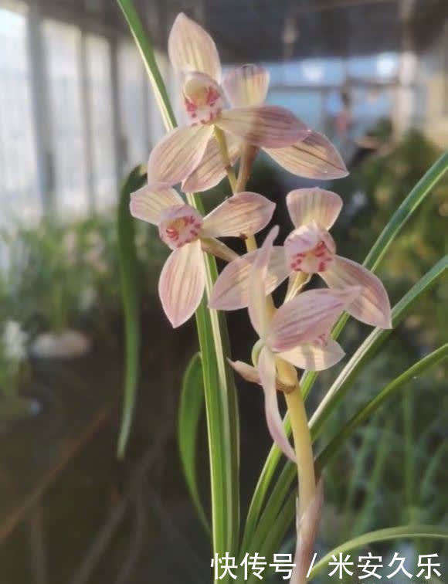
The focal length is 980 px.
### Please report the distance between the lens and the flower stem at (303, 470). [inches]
about 10.2in

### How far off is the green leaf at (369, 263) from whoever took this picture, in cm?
about 27.7cm

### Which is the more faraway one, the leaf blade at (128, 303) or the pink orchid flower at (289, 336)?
the leaf blade

